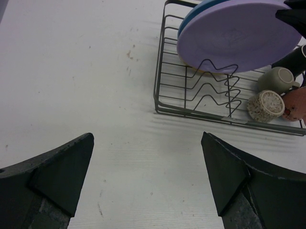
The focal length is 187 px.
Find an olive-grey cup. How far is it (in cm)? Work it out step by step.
Location: (278, 79)
Opposite edges: (270, 69), (281, 94)
Apparent span = √((281 − 270)² + (94 − 69)²) = 27 px
True span ≈ 6.5 cm
Depth = focal length × true span / apparent span = 187 × 6.5 / 27 = 45.0 cm
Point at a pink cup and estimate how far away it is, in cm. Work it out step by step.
Location: (295, 103)
Opposite edges: (294, 90), (294, 121)
Apparent span = 121 − 90 = 31 px
True span ≈ 7.1 cm
Depth = focal length × true span / apparent span = 187 × 7.1 / 31 = 42.8 cm
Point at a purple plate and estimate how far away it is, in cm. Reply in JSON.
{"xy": [239, 35], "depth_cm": 32.5}
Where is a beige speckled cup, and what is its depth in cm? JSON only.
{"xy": [265, 105], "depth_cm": 40.3}
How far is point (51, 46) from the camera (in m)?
0.428
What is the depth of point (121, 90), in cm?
42.1
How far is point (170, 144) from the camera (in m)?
0.399
